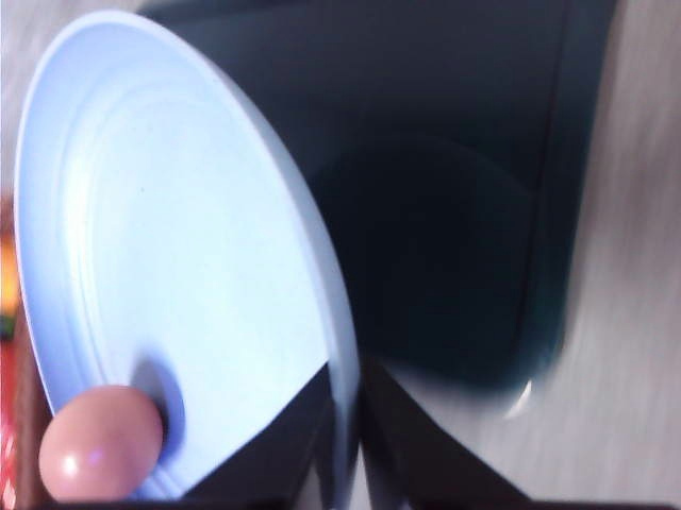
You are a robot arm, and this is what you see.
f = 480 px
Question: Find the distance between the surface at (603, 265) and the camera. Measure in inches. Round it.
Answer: 6

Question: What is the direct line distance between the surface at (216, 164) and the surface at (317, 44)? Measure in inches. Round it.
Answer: 4

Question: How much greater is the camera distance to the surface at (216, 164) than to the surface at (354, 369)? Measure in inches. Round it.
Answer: 2

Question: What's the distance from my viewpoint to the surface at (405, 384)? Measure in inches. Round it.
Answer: 8

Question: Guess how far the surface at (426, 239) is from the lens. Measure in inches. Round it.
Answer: 7

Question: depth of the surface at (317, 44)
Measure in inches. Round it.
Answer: 8

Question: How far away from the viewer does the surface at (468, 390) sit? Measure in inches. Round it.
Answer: 7

